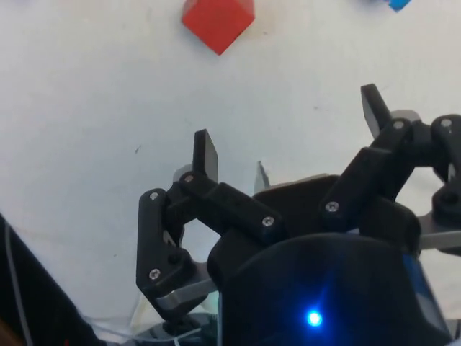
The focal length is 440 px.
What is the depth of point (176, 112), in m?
0.516
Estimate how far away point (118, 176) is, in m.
0.581
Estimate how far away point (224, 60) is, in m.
0.474
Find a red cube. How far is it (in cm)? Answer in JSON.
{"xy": [218, 21], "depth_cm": 39.7}
